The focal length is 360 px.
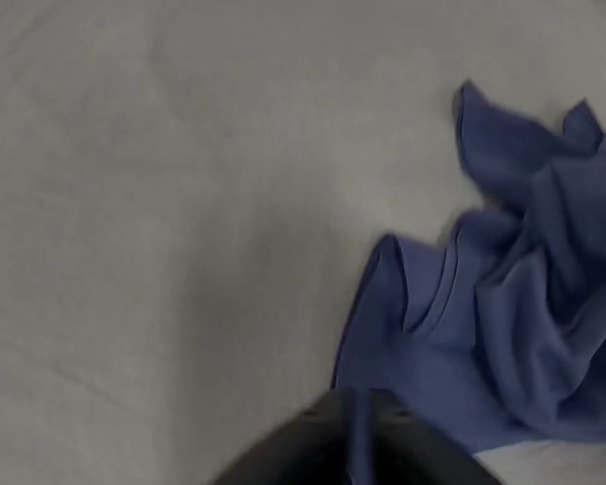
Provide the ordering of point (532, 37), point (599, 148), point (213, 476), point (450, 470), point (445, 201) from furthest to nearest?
1. point (532, 37)
2. point (599, 148)
3. point (445, 201)
4. point (213, 476)
5. point (450, 470)

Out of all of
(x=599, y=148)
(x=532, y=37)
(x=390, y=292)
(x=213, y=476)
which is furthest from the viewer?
(x=532, y=37)

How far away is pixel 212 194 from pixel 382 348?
126mm

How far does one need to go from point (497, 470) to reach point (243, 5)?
16.56 inches

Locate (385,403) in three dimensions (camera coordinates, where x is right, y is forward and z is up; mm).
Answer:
(22, 93, -45)

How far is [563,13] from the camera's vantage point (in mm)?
402

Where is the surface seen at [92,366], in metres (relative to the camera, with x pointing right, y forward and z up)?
(-0.107, 0.157, -0.061)

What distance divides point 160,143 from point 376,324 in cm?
17.3

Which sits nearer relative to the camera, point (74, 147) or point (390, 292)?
point (390, 292)

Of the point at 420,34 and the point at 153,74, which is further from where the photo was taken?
the point at 420,34

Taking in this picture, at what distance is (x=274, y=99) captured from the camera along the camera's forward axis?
245mm

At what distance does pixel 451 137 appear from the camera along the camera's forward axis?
24.2 centimetres

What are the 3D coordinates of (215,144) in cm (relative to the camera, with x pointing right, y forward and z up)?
(-5.7, 22.3, 6.2)

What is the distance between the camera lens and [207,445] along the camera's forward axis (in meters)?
0.14

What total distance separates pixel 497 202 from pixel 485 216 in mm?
27

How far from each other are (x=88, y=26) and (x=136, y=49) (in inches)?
3.60

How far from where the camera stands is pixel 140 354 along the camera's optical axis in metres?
0.16

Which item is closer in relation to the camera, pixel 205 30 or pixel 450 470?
pixel 450 470

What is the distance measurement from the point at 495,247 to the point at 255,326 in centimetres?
14.7

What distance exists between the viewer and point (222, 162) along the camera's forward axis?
0.713ft

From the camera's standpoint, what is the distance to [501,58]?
0.30 metres

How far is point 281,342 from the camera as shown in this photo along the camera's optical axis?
6.69 inches

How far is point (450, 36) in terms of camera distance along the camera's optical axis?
0.31m
